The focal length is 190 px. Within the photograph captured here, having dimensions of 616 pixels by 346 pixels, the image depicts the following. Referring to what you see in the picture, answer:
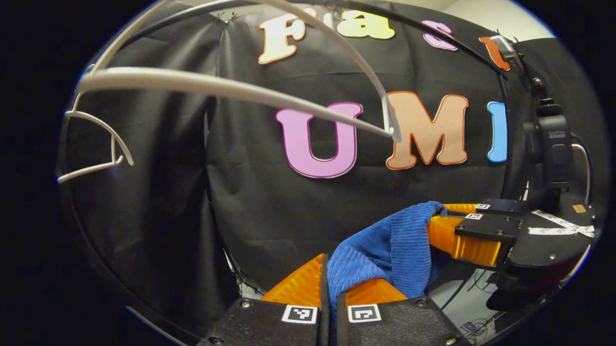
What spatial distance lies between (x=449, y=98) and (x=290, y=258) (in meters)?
0.982

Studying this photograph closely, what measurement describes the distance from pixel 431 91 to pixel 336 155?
0.443 meters

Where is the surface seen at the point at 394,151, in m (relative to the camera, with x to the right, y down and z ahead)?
(0.276, -0.079, 0.549)

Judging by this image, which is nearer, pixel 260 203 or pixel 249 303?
pixel 249 303

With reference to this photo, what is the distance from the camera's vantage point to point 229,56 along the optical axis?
0.682 meters

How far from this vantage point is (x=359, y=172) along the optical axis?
24.41 inches

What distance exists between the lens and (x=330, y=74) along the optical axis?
576 mm

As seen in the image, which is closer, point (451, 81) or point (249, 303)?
point (249, 303)

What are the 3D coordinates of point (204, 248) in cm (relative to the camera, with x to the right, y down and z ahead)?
(-48.6, 38.3, 69.4)

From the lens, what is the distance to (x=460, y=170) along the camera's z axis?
52.2 cm

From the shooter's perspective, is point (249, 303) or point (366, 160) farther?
point (366, 160)

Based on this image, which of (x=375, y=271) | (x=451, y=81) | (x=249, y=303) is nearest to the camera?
(x=249, y=303)

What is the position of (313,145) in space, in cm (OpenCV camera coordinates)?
(1.7, -11.0, 65.2)

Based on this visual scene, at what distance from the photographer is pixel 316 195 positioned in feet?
2.218

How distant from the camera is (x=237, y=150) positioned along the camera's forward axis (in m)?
0.733

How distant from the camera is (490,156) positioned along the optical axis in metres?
0.478

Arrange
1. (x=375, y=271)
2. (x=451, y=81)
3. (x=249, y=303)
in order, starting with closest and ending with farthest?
(x=249, y=303) < (x=375, y=271) < (x=451, y=81)

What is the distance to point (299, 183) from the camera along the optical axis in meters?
0.686

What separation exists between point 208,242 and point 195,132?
1.809 ft

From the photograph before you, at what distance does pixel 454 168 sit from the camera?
526mm

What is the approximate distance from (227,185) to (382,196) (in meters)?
0.635

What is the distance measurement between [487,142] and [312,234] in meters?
0.843

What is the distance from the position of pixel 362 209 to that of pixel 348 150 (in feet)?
0.798
